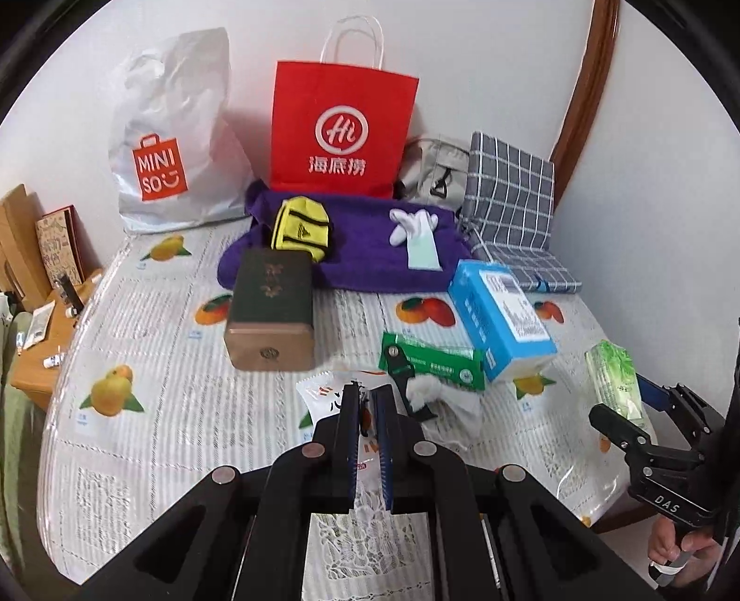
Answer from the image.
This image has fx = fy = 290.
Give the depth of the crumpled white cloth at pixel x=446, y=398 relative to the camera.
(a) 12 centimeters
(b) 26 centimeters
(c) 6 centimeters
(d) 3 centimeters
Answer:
b
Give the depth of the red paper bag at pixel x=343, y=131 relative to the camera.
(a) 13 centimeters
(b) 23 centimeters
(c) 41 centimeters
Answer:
c
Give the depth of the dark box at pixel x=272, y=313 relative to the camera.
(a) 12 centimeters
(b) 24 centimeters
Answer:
b
